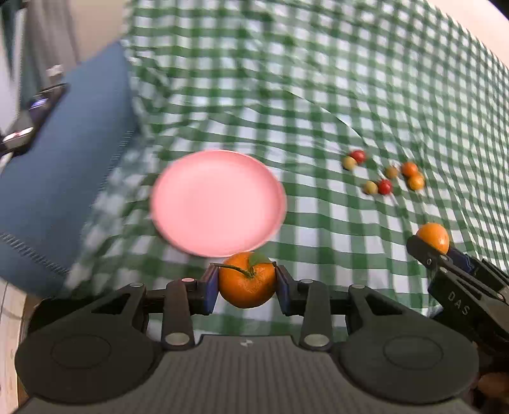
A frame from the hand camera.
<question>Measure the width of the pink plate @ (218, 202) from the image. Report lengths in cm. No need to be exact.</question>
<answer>About 20 cm</answer>
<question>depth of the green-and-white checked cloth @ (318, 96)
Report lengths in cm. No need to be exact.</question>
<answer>About 53 cm</answer>
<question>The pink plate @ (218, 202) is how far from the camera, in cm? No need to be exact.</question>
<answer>About 36 cm</answer>
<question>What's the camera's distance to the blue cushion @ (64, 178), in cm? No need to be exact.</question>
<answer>About 23 cm</answer>
